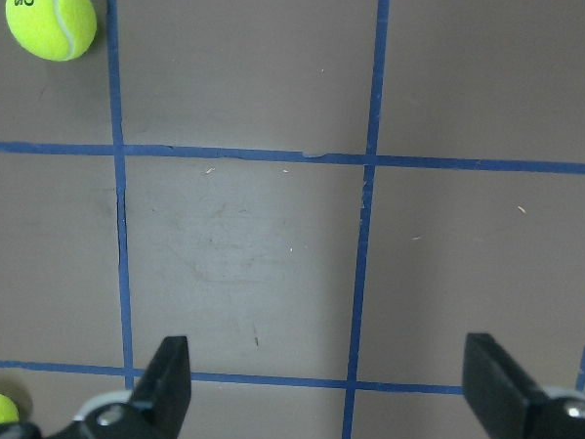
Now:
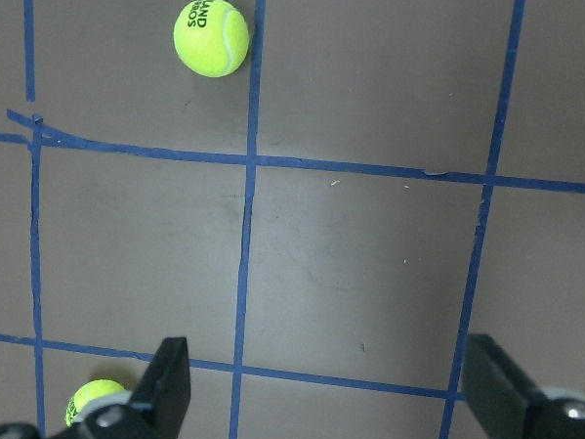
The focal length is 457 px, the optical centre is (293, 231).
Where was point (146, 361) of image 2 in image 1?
[33, 370]
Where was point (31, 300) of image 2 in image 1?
out of view
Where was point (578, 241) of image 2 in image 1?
[466, 219]
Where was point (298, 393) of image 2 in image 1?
[195, 393]
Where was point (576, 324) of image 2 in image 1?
[471, 304]
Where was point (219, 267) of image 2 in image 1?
[97, 266]
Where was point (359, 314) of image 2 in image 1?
[250, 307]
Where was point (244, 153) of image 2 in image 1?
[110, 142]
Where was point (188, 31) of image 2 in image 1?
[15, 11]
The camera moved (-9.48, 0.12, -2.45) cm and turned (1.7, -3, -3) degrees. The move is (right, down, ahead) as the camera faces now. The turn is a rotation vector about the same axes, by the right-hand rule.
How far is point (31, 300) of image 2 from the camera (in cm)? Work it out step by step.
Same point in image 1: out of view, so can't triangulate
Estimated depth ≈ 52.2 cm
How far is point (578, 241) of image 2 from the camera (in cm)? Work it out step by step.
Same point in image 1: (466, 219)
Lens distortion: small
Corrected for the turn = (466, 219) rotated by (-1.7, 3, 3) degrees = (494, 242)
Disparity in x = 494 - 578 = -84 px
Pixels from centre = 494 - 293 = 201 px
Depth = (focal length · move right - pixels from centre · move ahead) / disparity = (457 · (-9.48) - 201 · (-2.45)) / (-84) = (-4332.36 - (-492.45)) / (-84) = -3839.91 / (-84) = 45.7 cm
